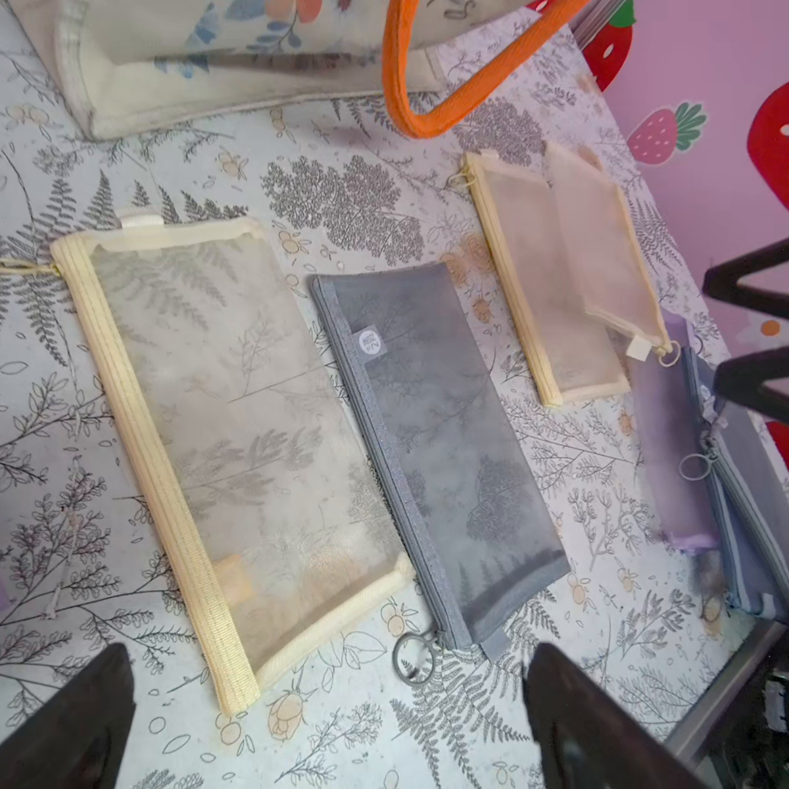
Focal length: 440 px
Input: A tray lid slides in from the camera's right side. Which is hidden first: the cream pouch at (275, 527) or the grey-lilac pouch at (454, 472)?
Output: the grey-lilac pouch
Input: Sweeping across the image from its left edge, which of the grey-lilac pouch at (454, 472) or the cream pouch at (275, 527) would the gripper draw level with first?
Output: the cream pouch
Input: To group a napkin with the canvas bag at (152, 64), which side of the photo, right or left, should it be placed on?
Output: left
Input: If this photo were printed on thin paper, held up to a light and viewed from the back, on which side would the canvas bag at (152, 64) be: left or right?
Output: right
